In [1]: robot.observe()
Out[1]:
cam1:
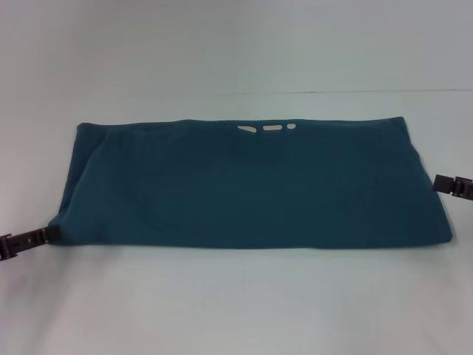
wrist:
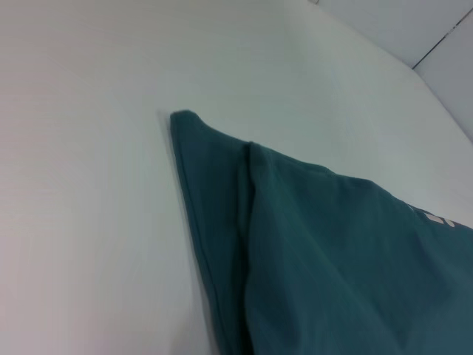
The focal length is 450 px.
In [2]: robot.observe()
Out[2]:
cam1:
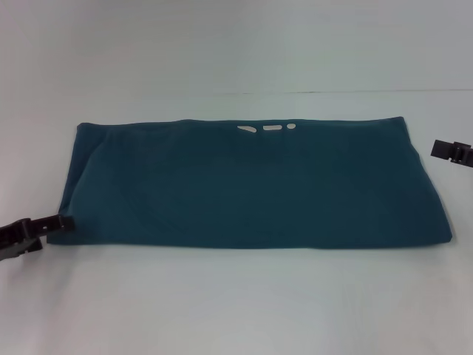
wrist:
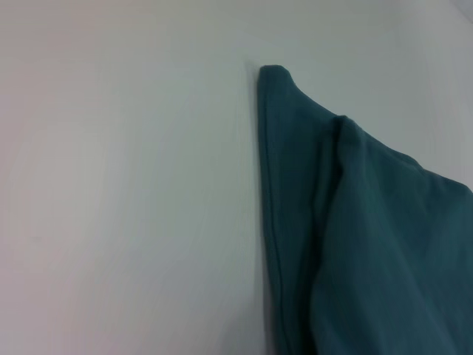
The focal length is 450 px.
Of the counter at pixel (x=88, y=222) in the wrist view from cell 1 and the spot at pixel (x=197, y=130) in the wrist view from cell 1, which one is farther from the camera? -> the spot at pixel (x=197, y=130) in the wrist view from cell 1
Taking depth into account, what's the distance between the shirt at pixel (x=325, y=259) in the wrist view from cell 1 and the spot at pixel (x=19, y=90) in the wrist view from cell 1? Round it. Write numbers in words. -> twenty-three centimetres
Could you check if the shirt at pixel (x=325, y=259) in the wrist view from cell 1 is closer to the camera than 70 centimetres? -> yep
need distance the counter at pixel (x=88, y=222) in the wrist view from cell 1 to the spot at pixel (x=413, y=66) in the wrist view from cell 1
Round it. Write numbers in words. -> one hundred nineteen centimetres
